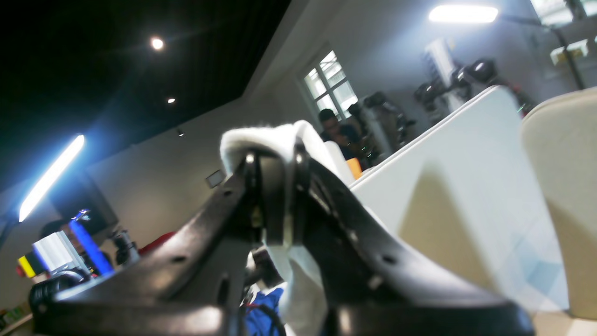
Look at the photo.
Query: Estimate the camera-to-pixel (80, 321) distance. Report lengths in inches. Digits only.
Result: 1.5
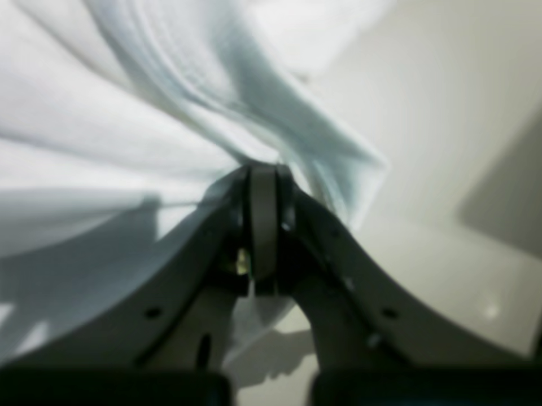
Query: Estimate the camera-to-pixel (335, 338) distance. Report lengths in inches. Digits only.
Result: 2.8
